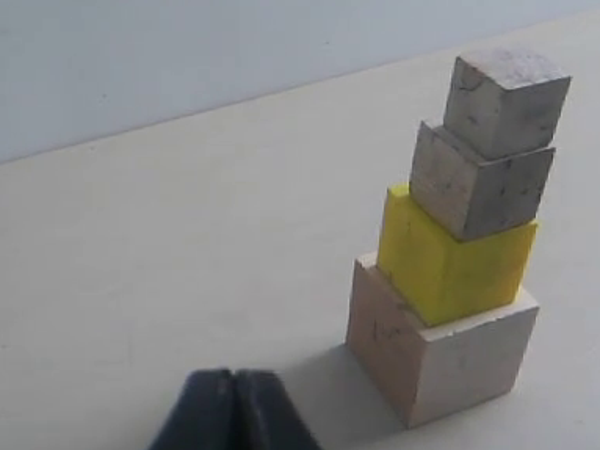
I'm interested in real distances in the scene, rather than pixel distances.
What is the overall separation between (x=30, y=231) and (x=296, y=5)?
0.35m

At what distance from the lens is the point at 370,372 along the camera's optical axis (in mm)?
521

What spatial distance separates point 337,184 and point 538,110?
12.88 inches

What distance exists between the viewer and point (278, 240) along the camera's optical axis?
2.063 feet

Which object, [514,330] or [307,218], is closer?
[514,330]

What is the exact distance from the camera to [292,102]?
804 mm

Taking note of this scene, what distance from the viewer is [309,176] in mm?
701

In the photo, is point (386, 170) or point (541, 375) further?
point (386, 170)

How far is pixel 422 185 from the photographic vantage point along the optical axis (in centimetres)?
43.4

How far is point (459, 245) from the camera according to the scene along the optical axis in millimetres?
419

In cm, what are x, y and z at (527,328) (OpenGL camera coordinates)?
(13.6, -6.2, -48.3)

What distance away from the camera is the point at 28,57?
655 mm

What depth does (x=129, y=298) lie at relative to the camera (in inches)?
22.36

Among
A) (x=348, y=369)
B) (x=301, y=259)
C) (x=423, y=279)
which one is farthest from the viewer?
(x=301, y=259)

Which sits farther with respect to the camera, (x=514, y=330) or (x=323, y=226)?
(x=323, y=226)

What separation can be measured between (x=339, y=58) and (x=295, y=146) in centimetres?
15.2

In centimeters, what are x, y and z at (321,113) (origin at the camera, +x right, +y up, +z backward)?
(2.2, 11.3, -78.6)

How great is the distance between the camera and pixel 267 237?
0.63 meters

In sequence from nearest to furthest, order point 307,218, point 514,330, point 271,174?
point 514,330, point 307,218, point 271,174

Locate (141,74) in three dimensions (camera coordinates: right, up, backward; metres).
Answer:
(-0.150, 0.143, -0.723)

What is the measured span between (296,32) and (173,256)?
11.90 inches

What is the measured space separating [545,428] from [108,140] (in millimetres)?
460

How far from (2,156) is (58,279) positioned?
0.18 m
